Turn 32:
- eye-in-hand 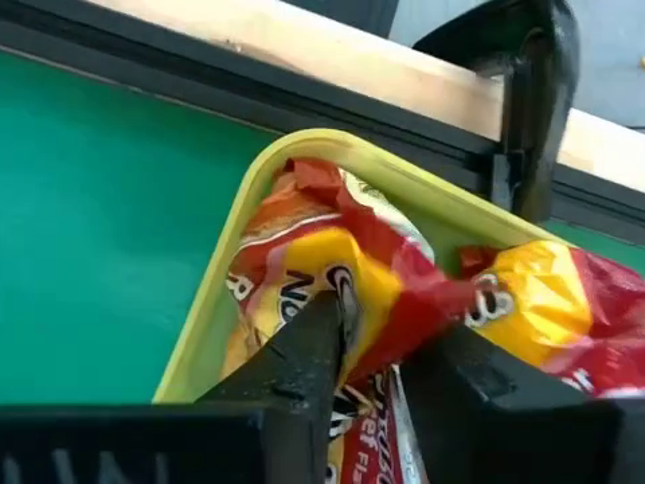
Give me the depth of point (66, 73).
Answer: Maybe 153 mm.
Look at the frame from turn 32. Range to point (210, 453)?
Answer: I'd say 36 mm.
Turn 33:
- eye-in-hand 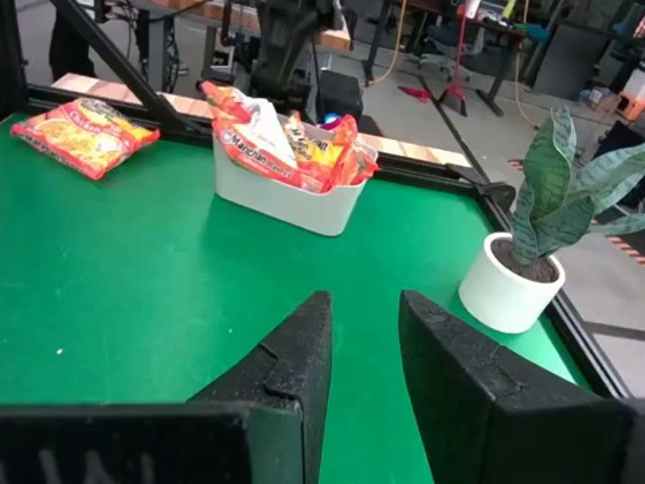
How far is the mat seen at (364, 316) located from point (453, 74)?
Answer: About 4603 mm, straight-line.
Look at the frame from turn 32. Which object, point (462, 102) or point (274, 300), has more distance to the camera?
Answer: The farther one is point (462, 102).
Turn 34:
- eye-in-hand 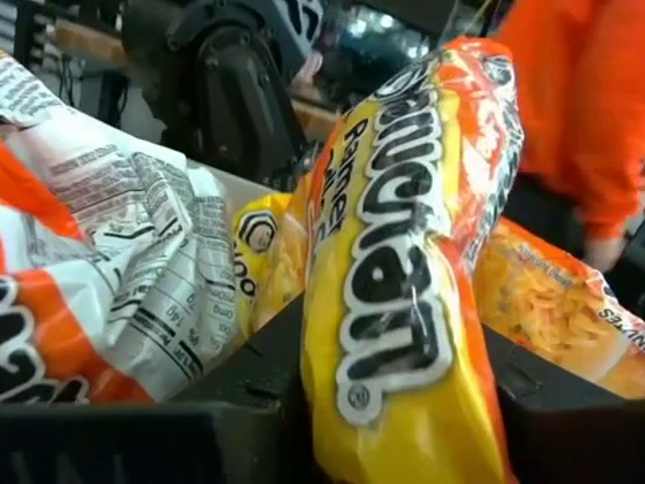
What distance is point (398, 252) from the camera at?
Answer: 65 mm, roughly.
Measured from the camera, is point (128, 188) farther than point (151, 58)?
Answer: No
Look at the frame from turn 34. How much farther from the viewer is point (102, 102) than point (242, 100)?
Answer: About 998 mm further away.
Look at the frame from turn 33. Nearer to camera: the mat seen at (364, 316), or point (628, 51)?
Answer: The mat seen at (364, 316).
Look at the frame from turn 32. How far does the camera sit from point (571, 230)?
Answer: The camera is 184 mm from point (571, 230).
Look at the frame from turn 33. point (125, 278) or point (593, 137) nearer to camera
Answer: Point (125, 278).
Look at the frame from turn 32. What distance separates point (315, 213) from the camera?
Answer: I'd estimate 106 mm.
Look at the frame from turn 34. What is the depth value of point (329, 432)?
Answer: It's 60 mm away.
